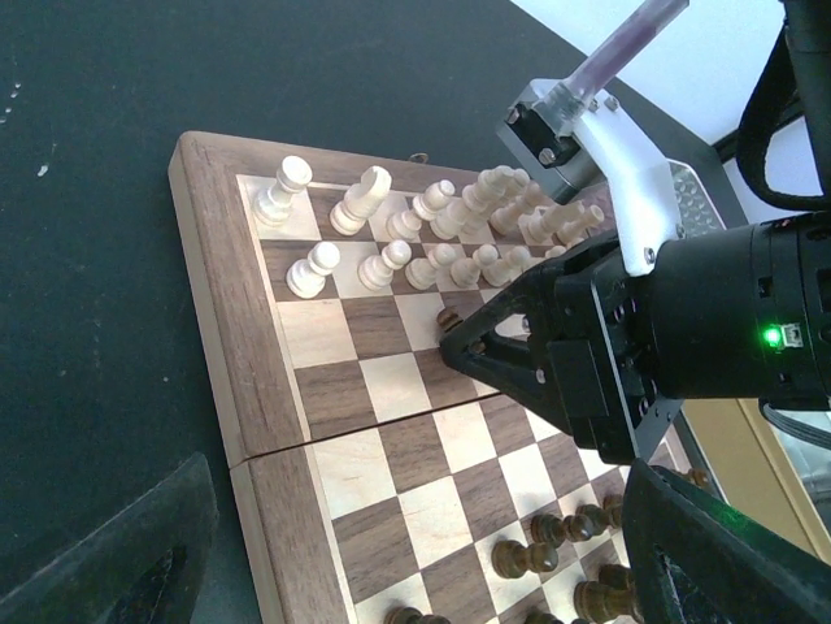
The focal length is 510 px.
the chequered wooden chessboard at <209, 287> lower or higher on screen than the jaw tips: Higher.
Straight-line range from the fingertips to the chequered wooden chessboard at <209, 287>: 13.8 centimeters.
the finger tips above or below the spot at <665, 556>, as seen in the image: Above.
